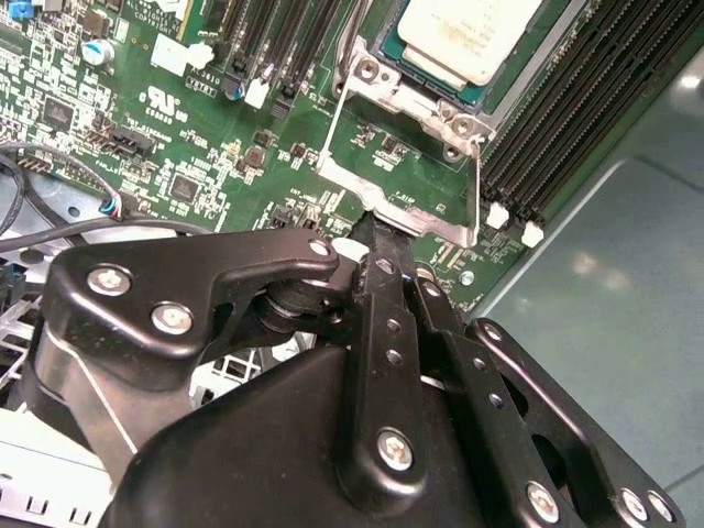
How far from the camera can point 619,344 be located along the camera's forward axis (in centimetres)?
15.6

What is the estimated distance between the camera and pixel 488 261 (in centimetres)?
22.6

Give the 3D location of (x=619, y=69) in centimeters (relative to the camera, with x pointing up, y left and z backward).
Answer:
(7.8, -11.0, -17.5)

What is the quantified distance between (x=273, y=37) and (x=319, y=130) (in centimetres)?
4.0

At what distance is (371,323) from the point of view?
3.50 inches

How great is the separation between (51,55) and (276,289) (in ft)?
0.493

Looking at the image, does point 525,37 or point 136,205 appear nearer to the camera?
point 525,37

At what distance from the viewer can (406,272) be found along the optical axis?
0.437ft

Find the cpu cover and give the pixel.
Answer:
(440, 226)

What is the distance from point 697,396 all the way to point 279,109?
16.6cm

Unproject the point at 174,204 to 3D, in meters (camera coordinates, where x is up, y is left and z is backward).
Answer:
(0.028, 0.084, -0.208)

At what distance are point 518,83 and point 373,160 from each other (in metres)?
0.068

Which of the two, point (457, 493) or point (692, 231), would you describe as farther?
point (692, 231)

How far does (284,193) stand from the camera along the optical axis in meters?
0.205

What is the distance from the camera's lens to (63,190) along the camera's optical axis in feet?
0.707

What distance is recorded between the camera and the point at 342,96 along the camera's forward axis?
17.2 cm

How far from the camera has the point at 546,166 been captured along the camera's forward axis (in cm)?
19.6

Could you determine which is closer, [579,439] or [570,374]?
[579,439]
